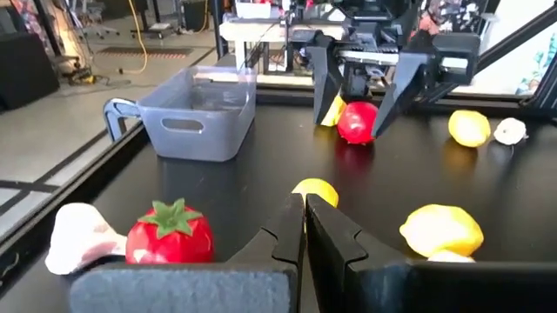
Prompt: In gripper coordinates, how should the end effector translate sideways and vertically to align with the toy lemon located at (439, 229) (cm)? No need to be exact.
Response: 13 right, 9 down

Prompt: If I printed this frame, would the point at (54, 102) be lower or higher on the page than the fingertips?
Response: higher

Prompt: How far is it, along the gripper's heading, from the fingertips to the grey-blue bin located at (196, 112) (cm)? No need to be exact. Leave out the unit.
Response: 26

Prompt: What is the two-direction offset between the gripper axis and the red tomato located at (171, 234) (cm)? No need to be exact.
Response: 9 left, 7 down

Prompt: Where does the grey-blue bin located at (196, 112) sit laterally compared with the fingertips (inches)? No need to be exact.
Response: 5 left

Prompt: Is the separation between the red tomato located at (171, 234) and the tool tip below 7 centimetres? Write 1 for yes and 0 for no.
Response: 0

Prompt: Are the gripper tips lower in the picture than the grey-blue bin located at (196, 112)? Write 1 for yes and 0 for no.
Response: 1

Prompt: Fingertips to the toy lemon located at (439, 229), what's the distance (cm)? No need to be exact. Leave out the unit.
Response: 20

